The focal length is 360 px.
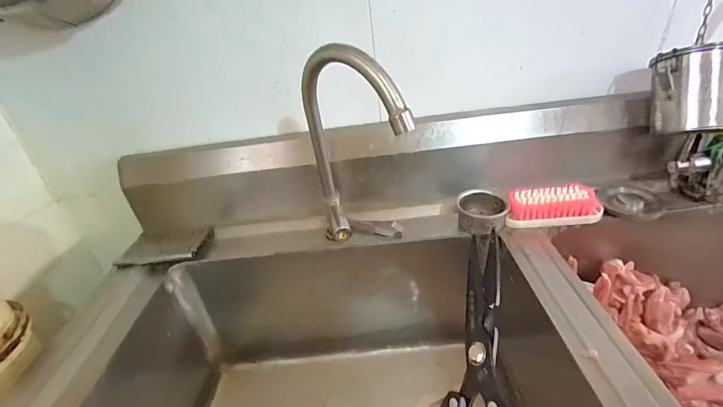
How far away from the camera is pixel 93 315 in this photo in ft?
1.569

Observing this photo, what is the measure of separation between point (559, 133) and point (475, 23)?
0.209 m

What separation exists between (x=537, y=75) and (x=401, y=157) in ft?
0.782

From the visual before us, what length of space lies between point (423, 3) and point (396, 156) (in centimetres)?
22.2

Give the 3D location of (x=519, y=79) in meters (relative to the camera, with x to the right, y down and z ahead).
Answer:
(0.241, -0.190, 0.554)

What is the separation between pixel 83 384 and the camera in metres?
0.396

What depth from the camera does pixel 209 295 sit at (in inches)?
23.94

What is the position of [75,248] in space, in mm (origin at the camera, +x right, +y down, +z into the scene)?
(-539, 85, 683)

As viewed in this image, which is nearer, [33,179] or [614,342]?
[614,342]

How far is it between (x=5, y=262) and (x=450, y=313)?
738 mm

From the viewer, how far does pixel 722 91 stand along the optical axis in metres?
0.470

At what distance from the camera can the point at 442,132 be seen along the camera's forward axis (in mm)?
561

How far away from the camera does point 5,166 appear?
22.72 inches

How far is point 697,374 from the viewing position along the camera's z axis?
0.480 meters

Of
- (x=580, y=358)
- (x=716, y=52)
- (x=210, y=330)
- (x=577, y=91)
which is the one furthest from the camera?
(x=210, y=330)

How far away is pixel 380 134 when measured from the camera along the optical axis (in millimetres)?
560

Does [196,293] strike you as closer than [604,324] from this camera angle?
No

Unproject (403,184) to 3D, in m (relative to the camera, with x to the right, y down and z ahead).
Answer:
(0.068, -0.031, 0.584)

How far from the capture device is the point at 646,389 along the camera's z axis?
31.5cm

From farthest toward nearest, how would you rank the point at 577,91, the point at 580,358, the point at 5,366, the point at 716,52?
the point at 577,91 → the point at 716,52 → the point at 5,366 → the point at 580,358

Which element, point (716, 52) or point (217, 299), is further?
point (217, 299)

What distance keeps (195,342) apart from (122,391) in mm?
156

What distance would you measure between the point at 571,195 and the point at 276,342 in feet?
1.798
